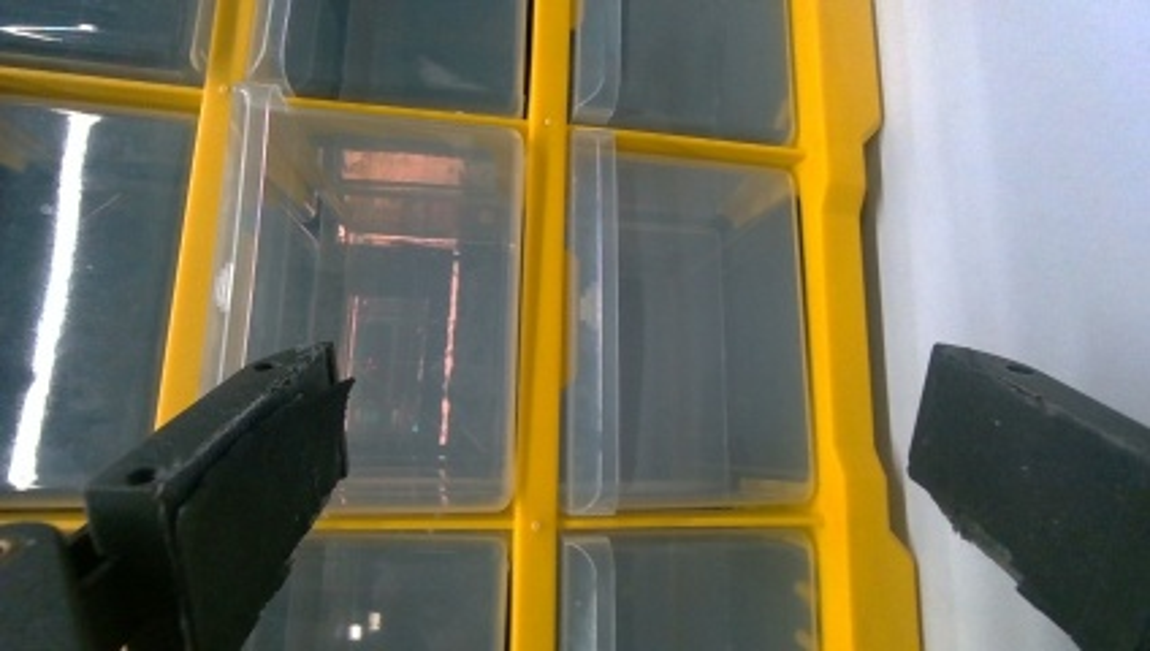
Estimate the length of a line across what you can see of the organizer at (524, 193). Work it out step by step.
True size ≈ 24.5 cm
Opposite edges: (20, 325), (863, 325)
Apparent size = 863 - 20 = 843 px
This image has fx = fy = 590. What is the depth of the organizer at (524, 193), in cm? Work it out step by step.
Distance = focal length × true size / apparent size = 590 × 24.5 / 843 = 17.1 cm
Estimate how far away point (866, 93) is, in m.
0.20
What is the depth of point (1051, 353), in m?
0.14
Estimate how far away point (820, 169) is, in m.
0.20
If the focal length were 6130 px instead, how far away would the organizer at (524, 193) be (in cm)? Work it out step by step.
Distance = focal length × true size / apparent size = 6130 × 24.5 / 843 = 178.2 cm
